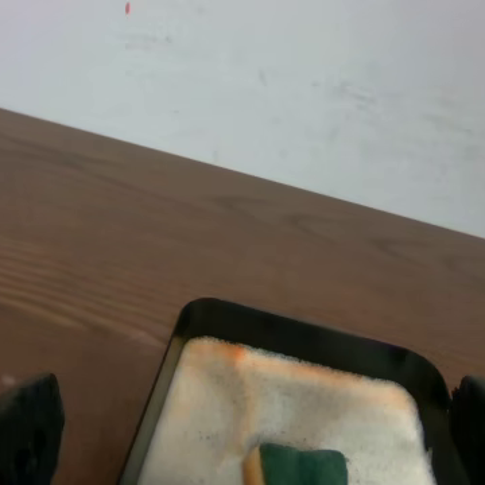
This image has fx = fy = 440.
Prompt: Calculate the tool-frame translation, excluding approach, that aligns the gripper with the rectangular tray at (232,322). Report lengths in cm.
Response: Go 1.7 cm to the left and 11.8 cm down.

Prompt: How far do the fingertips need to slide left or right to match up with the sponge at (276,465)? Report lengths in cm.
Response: Just about 1.1 cm to the right.

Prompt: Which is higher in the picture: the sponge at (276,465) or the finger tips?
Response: The finger tips are higher in the picture.

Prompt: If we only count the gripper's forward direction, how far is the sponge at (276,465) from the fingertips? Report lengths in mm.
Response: About 86 mm along the axis.

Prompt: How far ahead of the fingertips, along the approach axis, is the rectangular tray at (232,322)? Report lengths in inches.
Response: Approx. 7.4 in.

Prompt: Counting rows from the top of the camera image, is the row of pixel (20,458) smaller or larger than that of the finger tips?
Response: The row number is larger for pixel (20,458).

